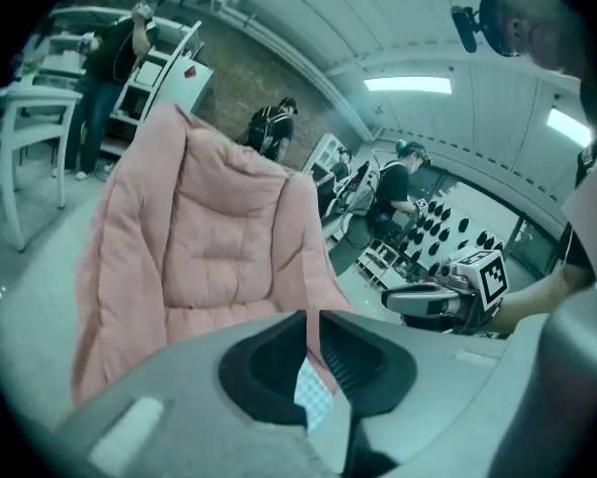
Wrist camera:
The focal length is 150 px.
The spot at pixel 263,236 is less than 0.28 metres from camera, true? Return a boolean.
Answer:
False
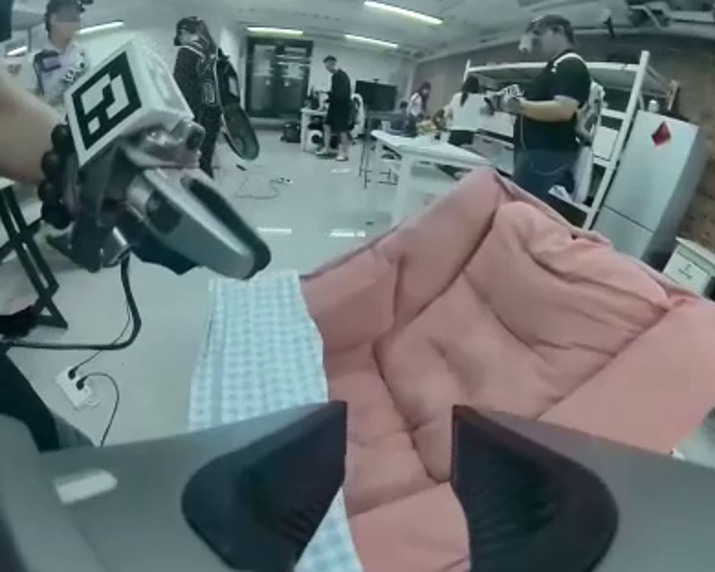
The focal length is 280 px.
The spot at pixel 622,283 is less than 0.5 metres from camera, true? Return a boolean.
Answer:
True
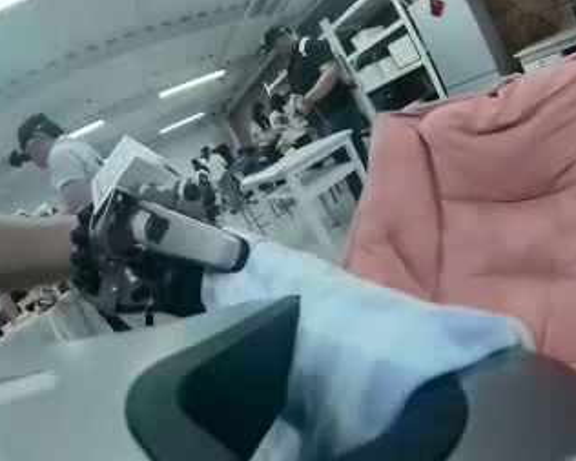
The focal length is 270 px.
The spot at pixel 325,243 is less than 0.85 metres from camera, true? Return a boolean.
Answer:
False
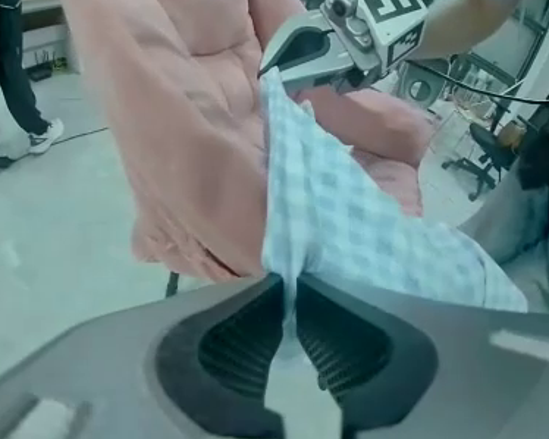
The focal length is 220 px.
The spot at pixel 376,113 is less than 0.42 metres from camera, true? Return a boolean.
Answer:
False
